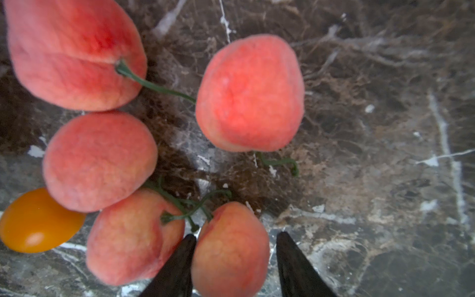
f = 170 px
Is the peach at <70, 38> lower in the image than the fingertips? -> no
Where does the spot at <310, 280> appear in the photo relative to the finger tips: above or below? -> below
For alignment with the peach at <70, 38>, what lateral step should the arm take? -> left by 0.051 m
